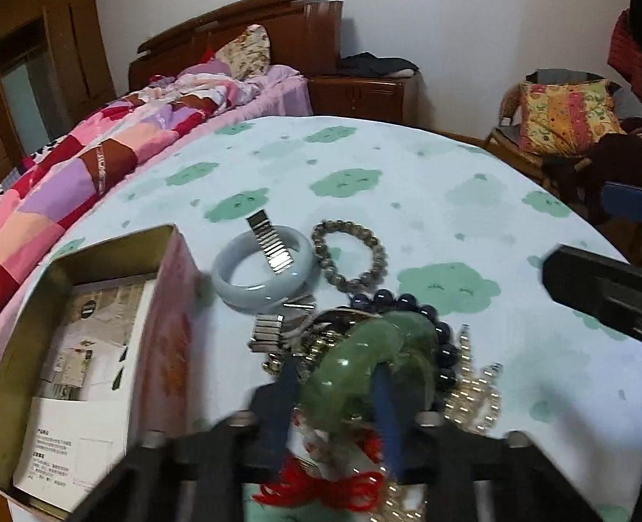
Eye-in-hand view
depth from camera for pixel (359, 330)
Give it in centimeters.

about 11.3 cm

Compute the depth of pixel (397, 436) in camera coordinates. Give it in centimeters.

about 6.8 cm

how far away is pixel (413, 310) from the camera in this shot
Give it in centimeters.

about 16.6 cm

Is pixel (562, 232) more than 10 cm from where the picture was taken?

yes

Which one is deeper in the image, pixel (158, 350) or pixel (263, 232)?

pixel (263, 232)

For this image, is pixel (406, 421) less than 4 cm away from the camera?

no

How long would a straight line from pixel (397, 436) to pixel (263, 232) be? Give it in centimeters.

about 17.5 cm

